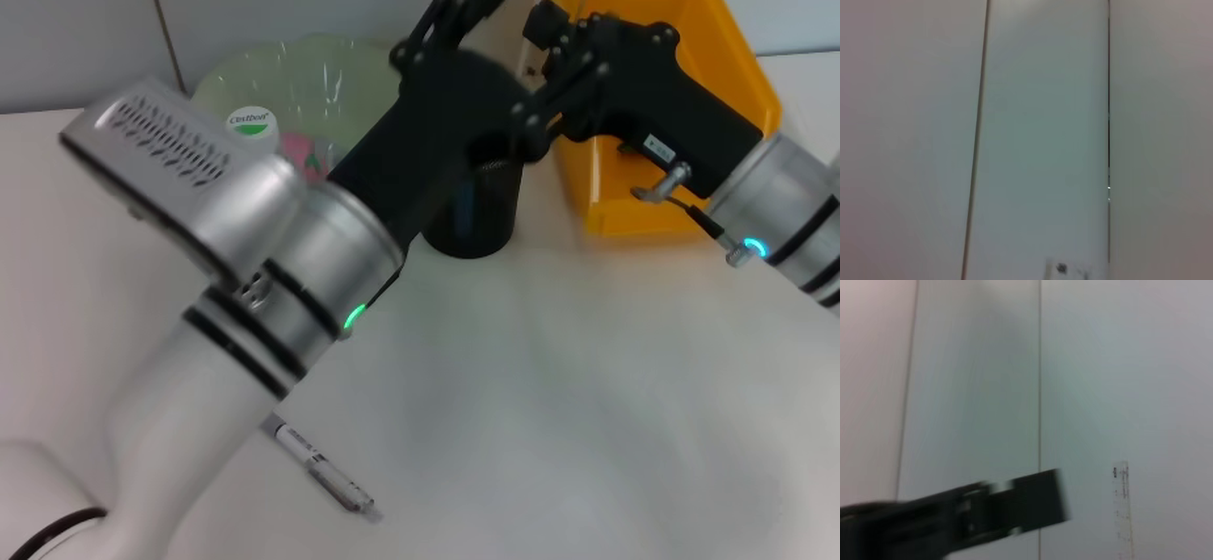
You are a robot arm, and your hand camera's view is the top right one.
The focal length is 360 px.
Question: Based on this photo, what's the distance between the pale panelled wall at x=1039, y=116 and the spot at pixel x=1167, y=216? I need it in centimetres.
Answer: 32.8 centimetres

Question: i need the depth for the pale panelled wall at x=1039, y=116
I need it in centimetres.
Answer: 61.3 centimetres

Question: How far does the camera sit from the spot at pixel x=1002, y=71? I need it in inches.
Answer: 21.4 inches

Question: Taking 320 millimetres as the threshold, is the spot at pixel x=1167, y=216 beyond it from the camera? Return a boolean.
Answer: true

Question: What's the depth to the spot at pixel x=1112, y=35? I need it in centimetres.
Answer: 86.3 centimetres

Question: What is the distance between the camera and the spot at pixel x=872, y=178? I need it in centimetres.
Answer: 38.1 centimetres

